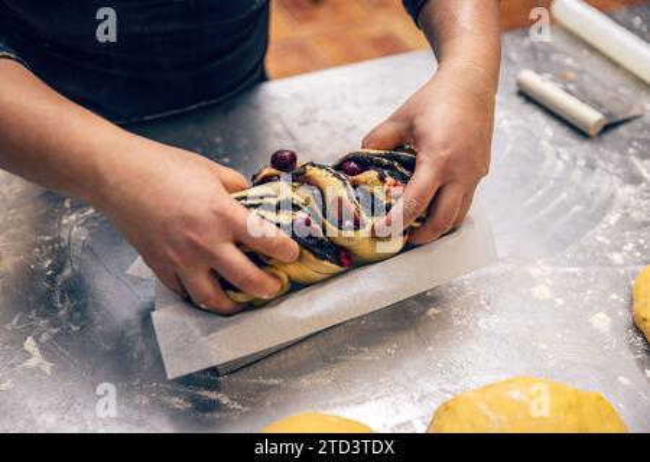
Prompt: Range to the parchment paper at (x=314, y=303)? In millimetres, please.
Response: 856

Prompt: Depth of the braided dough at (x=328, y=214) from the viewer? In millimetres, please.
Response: 845

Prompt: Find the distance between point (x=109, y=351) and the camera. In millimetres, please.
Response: 877

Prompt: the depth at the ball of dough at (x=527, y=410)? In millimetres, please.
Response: 791

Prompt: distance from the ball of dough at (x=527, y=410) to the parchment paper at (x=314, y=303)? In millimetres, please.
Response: 200

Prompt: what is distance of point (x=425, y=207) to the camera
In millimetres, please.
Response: 856

